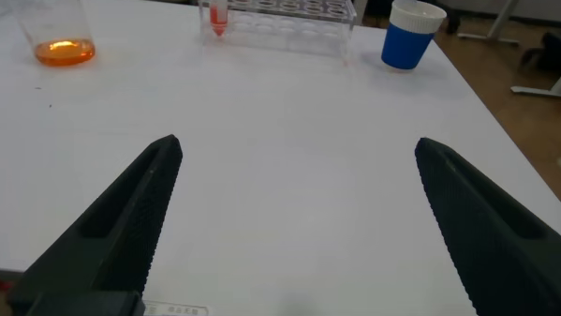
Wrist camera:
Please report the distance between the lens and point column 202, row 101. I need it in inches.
approximately 15.4 in
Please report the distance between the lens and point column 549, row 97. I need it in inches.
approximately 82.7 in
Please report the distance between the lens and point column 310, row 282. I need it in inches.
approximately 9.2 in
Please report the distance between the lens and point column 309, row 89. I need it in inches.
approximately 17.2 in
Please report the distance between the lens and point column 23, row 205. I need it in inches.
approximately 10.0 in
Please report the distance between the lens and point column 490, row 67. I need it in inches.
approximately 93.2 in
